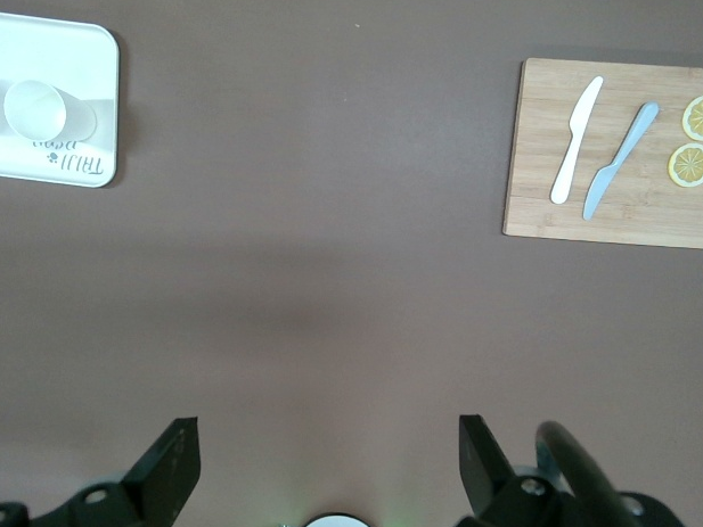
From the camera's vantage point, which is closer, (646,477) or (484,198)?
(484,198)

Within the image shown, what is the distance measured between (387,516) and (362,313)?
347 mm

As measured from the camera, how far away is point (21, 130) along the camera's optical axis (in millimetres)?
567

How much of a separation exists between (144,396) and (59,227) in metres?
0.291

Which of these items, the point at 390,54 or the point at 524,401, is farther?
the point at 524,401

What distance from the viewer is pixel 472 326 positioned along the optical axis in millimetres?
659

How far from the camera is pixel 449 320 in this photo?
0.658 metres

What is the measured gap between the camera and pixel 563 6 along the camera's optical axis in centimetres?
58.0

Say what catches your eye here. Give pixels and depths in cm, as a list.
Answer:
- tray (89, 55): 61.4 cm

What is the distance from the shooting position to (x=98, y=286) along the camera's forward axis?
0.675m

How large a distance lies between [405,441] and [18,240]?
0.668m

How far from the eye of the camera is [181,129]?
0.630 m

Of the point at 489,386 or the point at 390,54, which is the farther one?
the point at 489,386

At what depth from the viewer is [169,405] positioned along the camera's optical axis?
703 millimetres

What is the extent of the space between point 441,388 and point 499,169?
340 mm

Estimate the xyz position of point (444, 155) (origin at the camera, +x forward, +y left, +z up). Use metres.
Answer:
(0.619, -0.132, 0.153)

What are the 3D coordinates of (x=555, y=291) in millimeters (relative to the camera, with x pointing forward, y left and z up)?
(644, -301, -42)

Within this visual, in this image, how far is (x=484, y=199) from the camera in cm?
62.7
